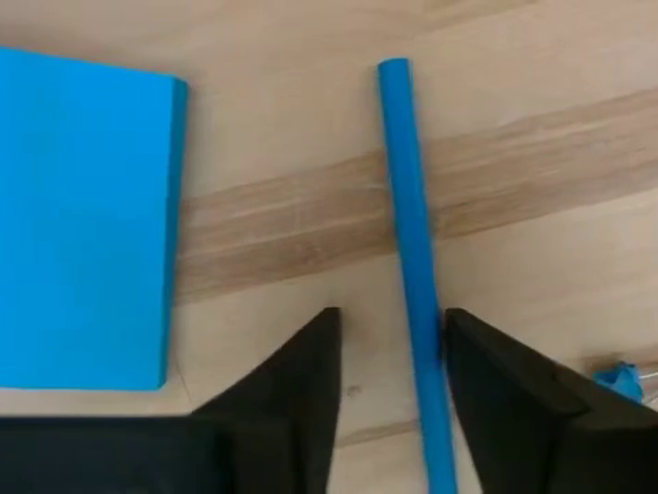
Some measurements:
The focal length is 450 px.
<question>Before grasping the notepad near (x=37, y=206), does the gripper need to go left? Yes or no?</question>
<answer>yes</answer>
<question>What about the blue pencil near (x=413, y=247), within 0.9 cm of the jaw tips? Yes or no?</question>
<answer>no</answer>
